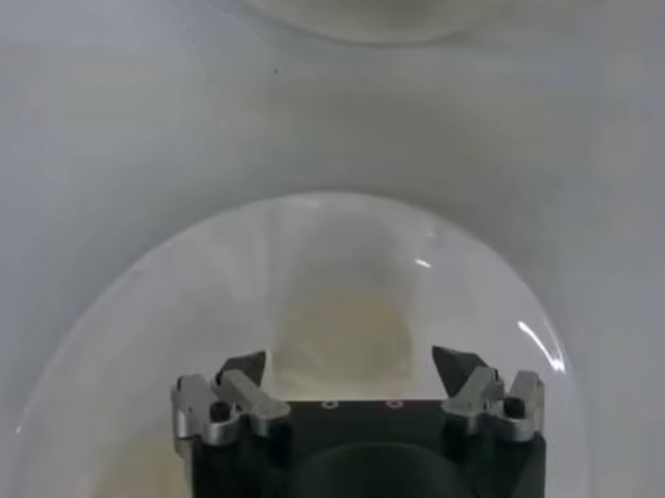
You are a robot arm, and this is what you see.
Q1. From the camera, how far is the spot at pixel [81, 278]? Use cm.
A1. 23.1 centimeters

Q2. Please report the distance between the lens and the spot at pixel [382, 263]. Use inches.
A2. 9.9 inches

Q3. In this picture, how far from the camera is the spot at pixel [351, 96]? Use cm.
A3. 26.6 centimeters

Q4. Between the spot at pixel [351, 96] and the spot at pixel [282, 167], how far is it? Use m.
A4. 0.060 meters

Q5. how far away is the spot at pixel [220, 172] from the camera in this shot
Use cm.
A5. 24.8 centimeters

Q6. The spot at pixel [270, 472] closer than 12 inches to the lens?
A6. Yes

